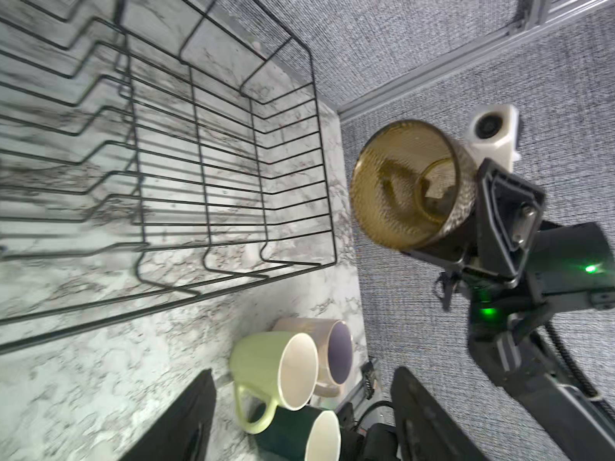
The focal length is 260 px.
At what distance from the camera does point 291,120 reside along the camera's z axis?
576mm

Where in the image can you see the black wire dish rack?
[321, 160]

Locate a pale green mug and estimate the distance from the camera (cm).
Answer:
[265,367], 30.4 cm

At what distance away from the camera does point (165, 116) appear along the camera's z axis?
32.9cm

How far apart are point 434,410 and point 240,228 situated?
36.7cm

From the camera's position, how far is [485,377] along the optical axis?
2.076 ft

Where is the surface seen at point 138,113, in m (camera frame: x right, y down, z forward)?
(-0.200, -0.129, 0.302)

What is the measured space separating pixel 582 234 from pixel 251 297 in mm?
386

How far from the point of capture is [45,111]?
0.766ft

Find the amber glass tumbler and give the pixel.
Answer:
(409,183)

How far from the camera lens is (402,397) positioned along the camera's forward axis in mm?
81

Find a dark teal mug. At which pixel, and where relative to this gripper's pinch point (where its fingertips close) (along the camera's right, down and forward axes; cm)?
(289, 435), offset (-2.0, 18.7, 22.4)

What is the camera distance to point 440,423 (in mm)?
66

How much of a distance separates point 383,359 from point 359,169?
748 mm

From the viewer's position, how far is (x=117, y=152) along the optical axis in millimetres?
277

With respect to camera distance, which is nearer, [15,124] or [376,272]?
[15,124]

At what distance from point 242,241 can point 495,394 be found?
27.19 inches

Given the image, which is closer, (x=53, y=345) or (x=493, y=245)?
(x=493, y=245)

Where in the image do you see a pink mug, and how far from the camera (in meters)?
[321,331], 0.373 meters

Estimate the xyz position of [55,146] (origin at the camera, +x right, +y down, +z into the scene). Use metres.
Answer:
(-0.234, -0.073, 0.235)

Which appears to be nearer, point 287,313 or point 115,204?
point 115,204

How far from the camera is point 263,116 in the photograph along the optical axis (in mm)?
498
